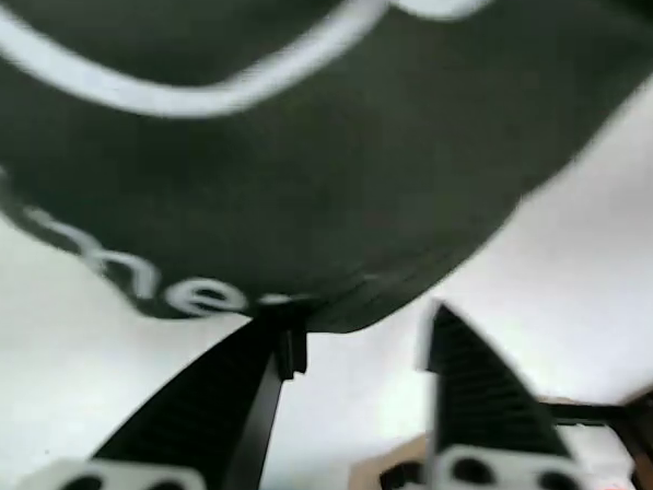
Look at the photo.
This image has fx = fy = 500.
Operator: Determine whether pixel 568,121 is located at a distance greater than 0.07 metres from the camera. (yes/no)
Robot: Yes
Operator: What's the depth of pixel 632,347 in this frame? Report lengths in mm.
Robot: 181 millimetres
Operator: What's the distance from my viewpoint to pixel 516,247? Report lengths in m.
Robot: 0.139 metres
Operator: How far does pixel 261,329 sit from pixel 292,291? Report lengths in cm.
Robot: 1.2 centimetres
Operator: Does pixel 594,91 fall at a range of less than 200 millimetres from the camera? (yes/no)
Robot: Yes
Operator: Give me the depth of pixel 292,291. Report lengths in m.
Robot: 0.123 metres
